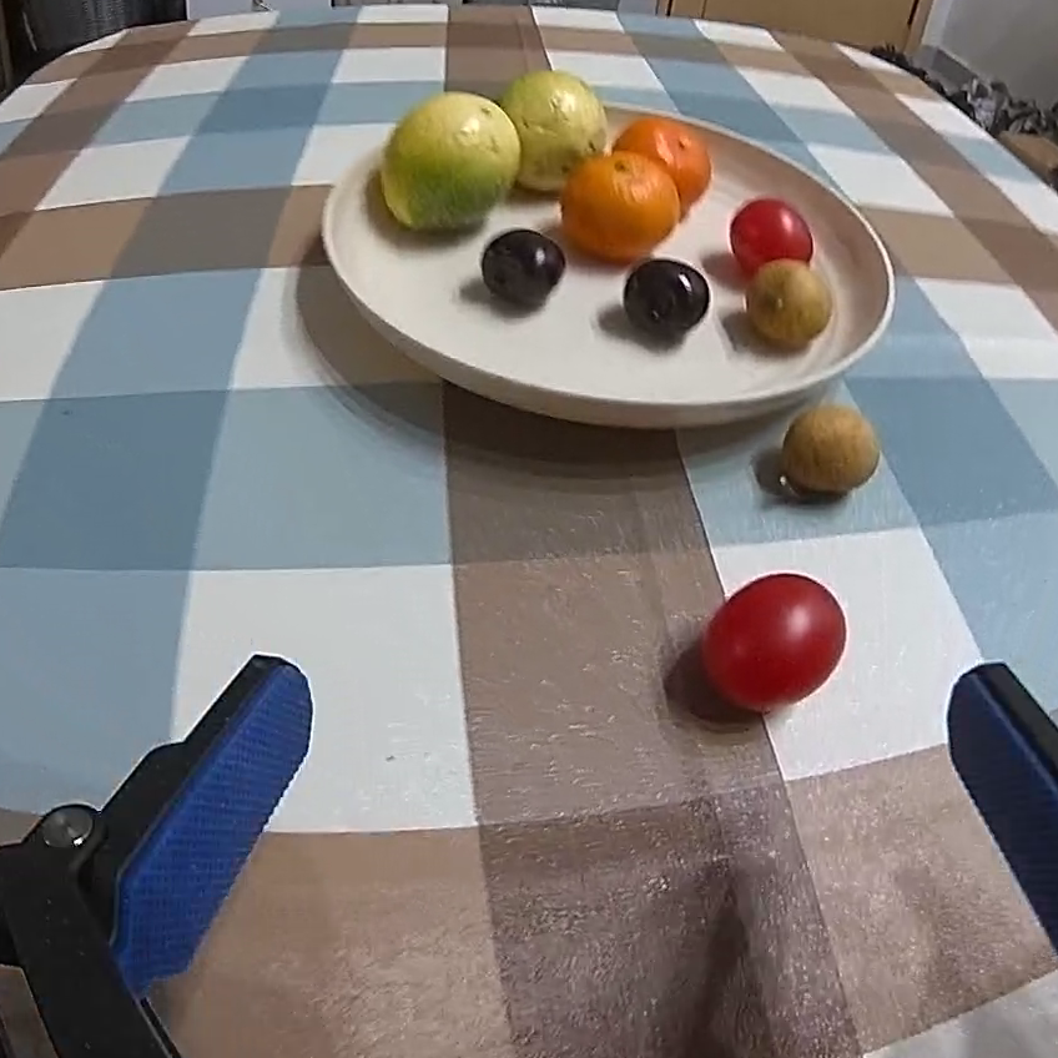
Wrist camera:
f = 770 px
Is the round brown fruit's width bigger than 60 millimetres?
No.
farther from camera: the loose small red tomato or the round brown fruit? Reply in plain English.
Between the loose small red tomato and the round brown fruit, the greater distance from the camera belongs to the round brown fruit.
